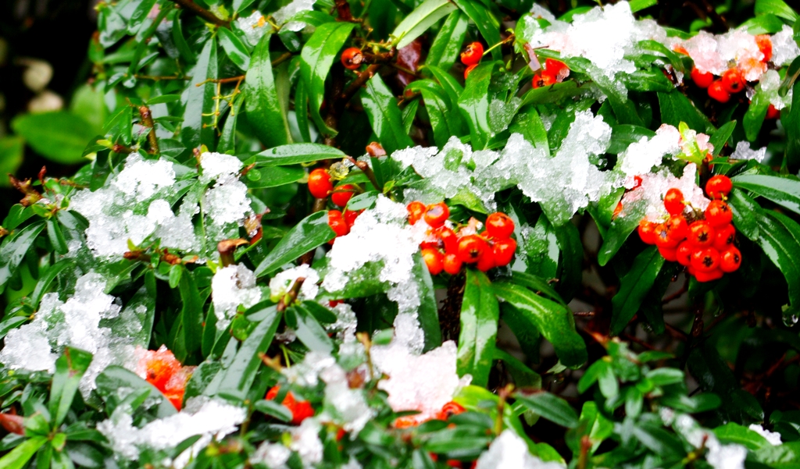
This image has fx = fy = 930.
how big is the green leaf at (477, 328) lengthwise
around 3.4 centimeters

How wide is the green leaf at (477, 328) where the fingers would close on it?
around 1.1 centimeters

